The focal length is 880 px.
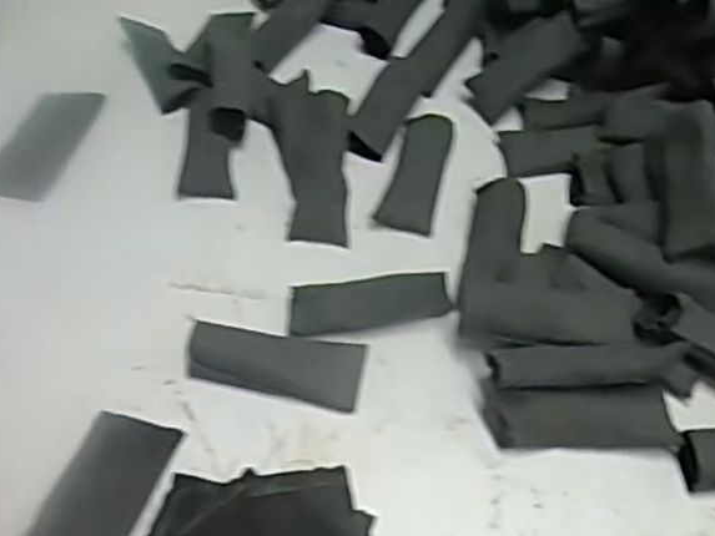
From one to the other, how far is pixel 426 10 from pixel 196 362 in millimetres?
404

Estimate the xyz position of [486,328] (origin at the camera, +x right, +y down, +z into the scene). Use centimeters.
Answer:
(7.6, 3.6, 51.8)

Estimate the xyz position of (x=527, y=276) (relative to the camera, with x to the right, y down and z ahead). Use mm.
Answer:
(104, 5, 535)

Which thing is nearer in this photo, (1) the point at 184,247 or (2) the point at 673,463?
(2) the point at 673,463

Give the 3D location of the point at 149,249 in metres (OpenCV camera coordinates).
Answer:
(-0.143, -0.012, 0.602)

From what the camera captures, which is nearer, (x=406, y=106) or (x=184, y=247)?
(x=184, y=247)

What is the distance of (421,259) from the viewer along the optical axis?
23.03 inches

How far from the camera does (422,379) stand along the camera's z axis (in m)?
0.522

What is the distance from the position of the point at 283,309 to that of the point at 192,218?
11.0 centimetres

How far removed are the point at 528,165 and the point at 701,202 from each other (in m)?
0.138

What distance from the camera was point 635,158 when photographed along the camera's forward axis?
1.975 ft

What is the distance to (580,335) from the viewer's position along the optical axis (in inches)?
20.12

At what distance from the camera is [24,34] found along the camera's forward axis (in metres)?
0.767

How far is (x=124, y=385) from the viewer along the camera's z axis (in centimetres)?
52.9

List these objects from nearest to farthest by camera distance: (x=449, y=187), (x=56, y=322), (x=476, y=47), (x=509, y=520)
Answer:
(x=509, y=520) → (x=56, y=322) → (x=449, y=187) → (x=476, y=47)

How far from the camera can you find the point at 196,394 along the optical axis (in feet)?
1.715

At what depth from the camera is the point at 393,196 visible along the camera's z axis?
2.007 ft

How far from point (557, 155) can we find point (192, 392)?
1.001 feet

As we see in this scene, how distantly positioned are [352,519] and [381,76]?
0.356 meters

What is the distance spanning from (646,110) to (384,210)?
7.56 inches

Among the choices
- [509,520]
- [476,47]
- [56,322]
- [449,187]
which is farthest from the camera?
[476,47]

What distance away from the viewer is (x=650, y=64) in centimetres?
63.5

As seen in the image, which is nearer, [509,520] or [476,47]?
[509,520]
